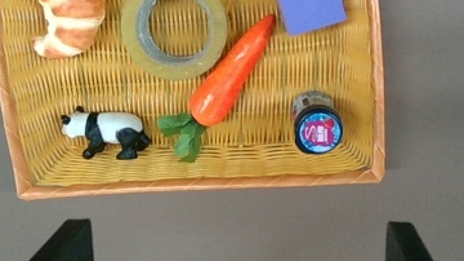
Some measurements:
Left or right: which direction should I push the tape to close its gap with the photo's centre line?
right
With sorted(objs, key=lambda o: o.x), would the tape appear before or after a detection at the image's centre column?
before
